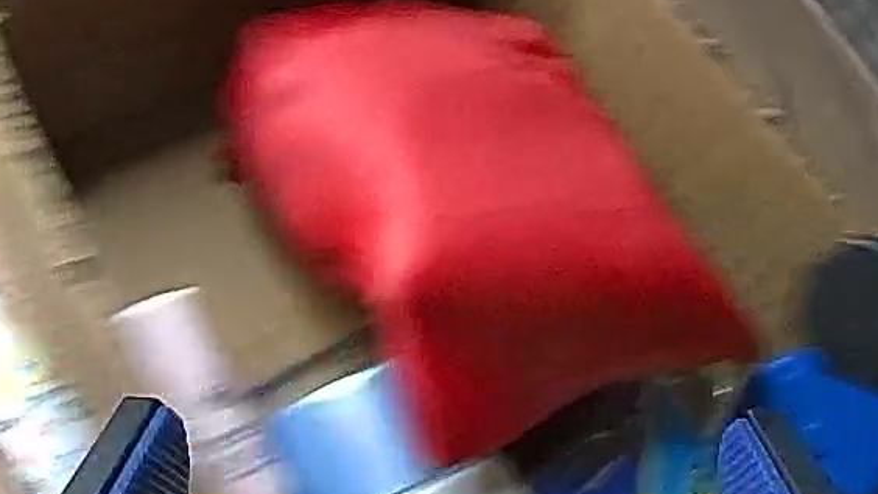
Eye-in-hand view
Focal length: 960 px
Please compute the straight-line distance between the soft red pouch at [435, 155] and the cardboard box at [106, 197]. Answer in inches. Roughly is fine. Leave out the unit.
3
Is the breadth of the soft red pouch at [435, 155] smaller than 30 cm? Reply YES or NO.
YES
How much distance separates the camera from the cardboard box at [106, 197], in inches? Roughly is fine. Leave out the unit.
9
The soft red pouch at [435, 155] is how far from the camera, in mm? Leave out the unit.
211
